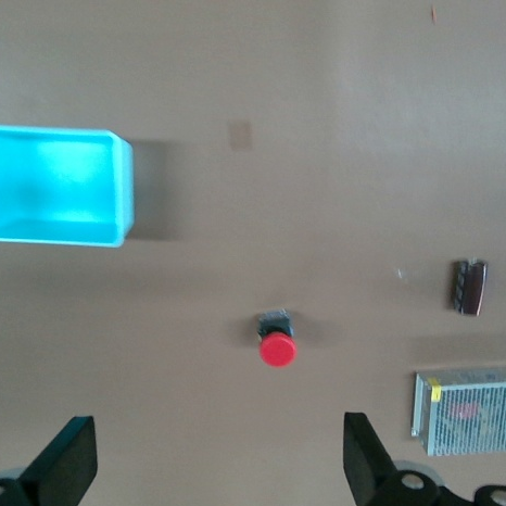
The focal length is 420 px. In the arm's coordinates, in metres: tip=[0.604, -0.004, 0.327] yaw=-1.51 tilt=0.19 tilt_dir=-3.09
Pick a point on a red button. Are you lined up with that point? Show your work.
Red button: at (278, 346)
Going straight down, the gripper lands at: (239, 239)
Offset right in the image ≈ 0.039 m
Offset up in the image ≈ -0.100 m
Image right, in the arm's axes = (cos(yaw), sin(yaw)) = (cos(-1.51), sin(-1.51)) = (0.061, -0.998)
Image up, in the arm's axes = (-sin(yaw), cos(yaw)) = (0.998, 0.061)
Move = offset right * image right + offset up * image up = 0.039 * (0.061, -0.998) + (-0.100) * (0.998, 0.061) = (-0.097, -0.045) m
Goal = tip + move = (0.604, -0.004) + (-0.097, -0.045) = (0.507, -0.049) m
Distance to move = sqrt((-0.097)^2 + (-0.045)^2) = 0.107 m
Lined up (within 0.02 m)? 0.107 >= 0.02, so no
